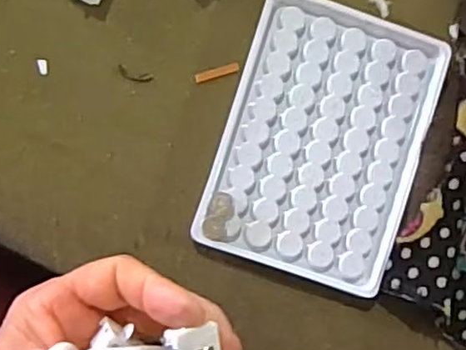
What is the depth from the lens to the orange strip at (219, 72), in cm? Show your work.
Edges: (194, 80), (240, 66)
True span across the line of sight ≈ 2.4 cm
Span in the image = √((240 − 194)² + (80 − 66)²) = 48 px
Focal length ≈ 610 px
Distance = focal length × true span / span in the image = 610 × 2.4 / 48 = 30.5 cm
